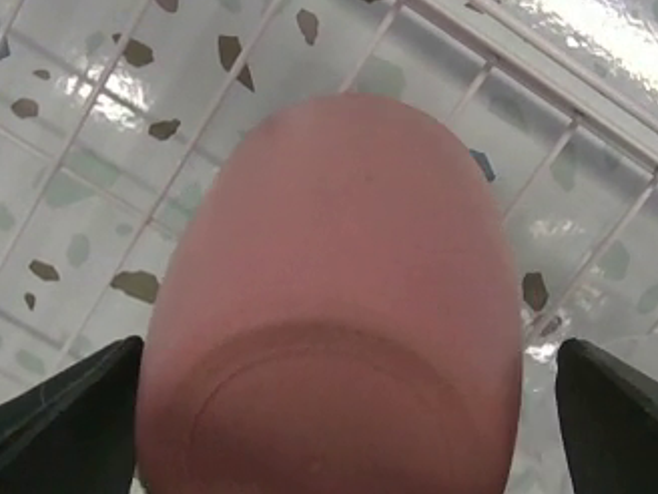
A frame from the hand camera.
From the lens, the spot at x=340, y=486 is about 0.113 metres away.
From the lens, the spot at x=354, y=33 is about 0.238 metres away.
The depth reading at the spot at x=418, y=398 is 0.108 metres.
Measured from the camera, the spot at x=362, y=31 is 0.238 metres away.
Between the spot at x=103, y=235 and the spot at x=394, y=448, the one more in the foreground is the spot at x=394, y=448.
